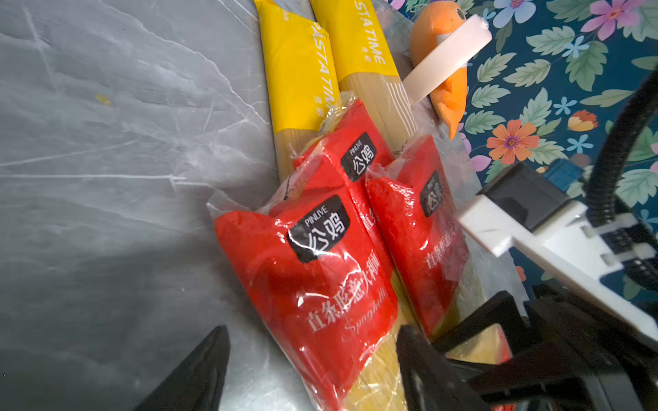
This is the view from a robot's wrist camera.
Can you tell how far pixel (519, 92) is from the camera? Use inches. A rough figure will do.
Answer: 19 inches.
How long would a straight line from pixel (158, 70) to pixel (220, 173) be? Use inches. A rough figure will do.
Answer: 3 inches.
How far into the scene is pixel (203, 344), counting from the camera? Use inches. A rough figure will do.
Answer: 3 inches.
